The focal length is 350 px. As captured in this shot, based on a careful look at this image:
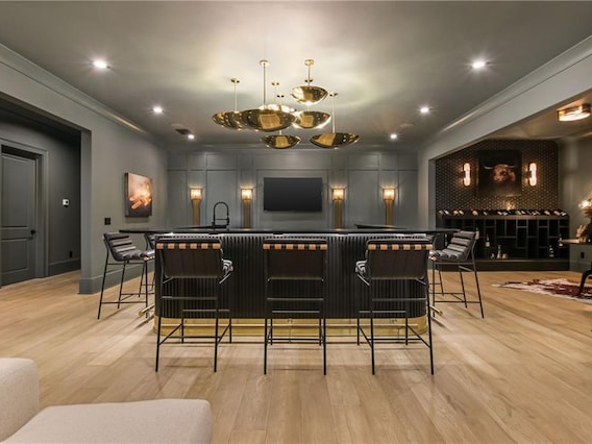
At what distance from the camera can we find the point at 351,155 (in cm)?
853

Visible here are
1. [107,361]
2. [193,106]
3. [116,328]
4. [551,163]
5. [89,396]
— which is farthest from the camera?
[551,163]

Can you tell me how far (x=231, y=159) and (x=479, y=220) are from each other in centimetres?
592

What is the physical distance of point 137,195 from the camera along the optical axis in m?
6.63

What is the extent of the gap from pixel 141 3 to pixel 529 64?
404cm

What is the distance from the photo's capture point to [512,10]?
9.36 ft

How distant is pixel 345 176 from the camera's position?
8508 mm

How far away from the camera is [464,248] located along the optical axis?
3923mm

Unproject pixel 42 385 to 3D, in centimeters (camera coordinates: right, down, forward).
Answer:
(-170, 110, 237)

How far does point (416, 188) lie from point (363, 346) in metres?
6.24

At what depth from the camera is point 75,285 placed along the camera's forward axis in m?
5.92

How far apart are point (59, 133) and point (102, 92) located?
2.92 metres

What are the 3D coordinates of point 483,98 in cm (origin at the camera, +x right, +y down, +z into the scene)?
(274, -180, 497)

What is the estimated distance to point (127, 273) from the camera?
620cm

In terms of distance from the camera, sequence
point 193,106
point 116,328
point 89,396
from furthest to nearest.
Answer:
1. point 193,106
2. point 116,328
3. point 89,396

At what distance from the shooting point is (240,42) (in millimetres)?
3404

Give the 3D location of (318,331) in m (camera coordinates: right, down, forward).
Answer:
(0.22, 1.04, 3.26)

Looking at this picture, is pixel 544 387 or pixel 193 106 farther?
pixel 193 106

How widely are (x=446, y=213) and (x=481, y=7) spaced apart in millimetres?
5314

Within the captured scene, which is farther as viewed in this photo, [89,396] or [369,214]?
[369,214]

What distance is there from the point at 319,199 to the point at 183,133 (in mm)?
3382

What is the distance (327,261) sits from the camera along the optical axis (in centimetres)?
322

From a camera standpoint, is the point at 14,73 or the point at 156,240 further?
the point at 14,73
